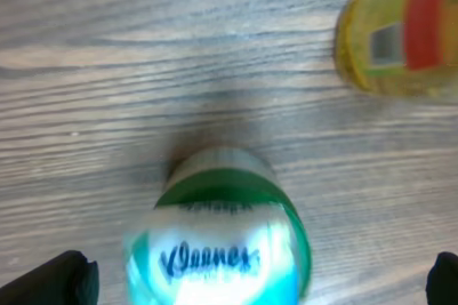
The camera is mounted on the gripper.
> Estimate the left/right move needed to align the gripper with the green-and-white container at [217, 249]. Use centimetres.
left by 0.9 cm
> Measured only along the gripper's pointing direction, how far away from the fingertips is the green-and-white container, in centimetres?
1.4 cm
